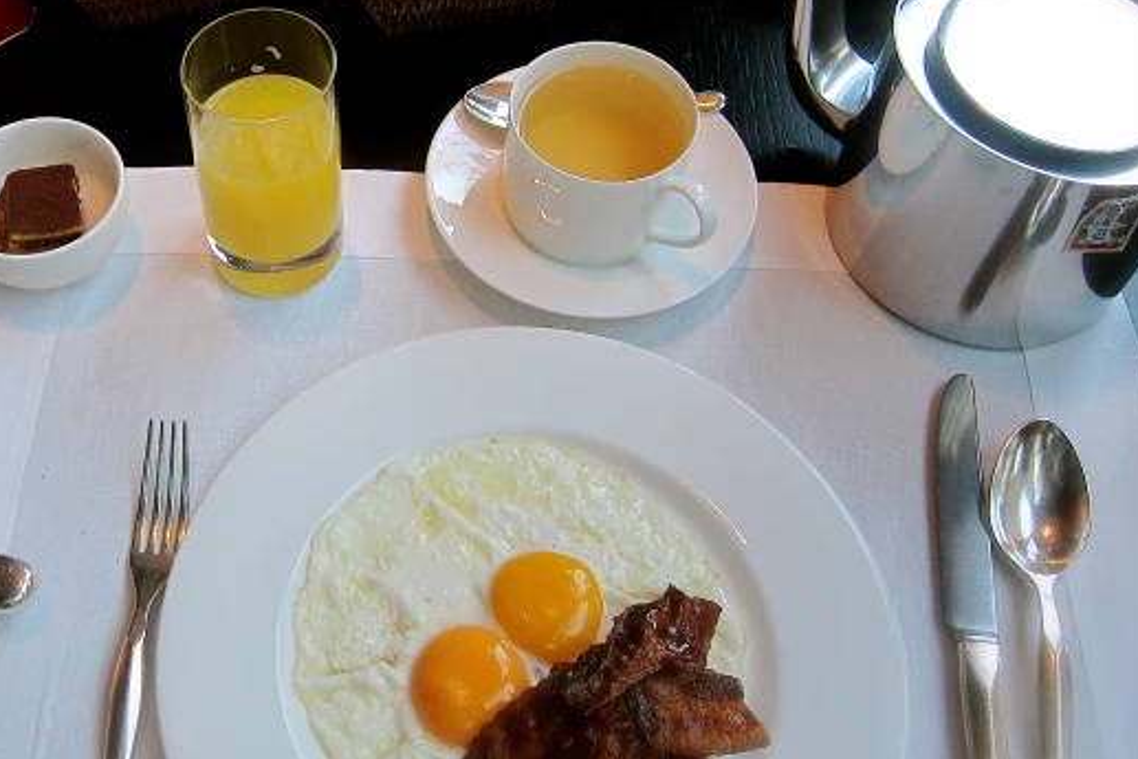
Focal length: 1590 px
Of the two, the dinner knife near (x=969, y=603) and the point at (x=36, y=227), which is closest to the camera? The dinner knife near (x=969, y=603).
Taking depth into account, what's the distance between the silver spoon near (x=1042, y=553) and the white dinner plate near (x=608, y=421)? Around 17.4 cm.
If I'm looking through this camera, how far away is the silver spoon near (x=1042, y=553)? Around 62.1 cm.
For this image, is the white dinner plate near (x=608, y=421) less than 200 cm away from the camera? Yep.
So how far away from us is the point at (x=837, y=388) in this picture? Around 68.1 cm.
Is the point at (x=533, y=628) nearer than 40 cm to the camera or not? Nope.
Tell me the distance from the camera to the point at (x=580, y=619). Around 60.6 cm.
